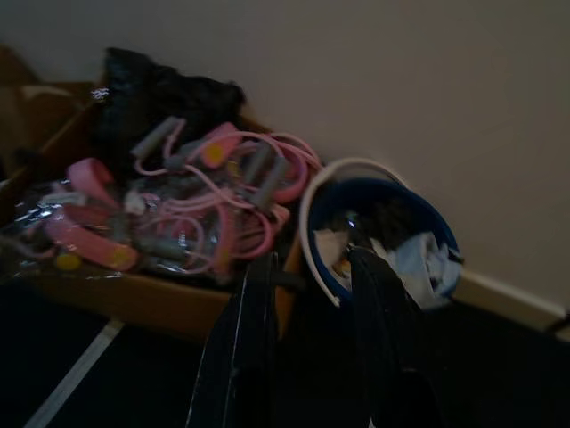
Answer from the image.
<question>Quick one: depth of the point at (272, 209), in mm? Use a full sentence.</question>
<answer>The estimated depth of the point at (272, 209) from the camera is 600mm.</answer>
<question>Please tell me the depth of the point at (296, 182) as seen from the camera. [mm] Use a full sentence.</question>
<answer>The distance between the lens and the point at (296, 182) is 621mm.</answer>
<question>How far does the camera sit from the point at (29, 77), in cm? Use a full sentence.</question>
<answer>Relative to the camera, the point at (29, 77) sits at a depth of 90.0cm.</answer>
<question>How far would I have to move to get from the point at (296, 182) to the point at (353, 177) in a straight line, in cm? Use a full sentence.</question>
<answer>distance from the point at (296, 182) to the point at (353, 177) is roughly 15.2cm</answer>
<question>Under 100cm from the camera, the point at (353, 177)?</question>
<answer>Yes</answer>
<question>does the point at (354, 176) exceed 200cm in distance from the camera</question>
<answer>No</answer>
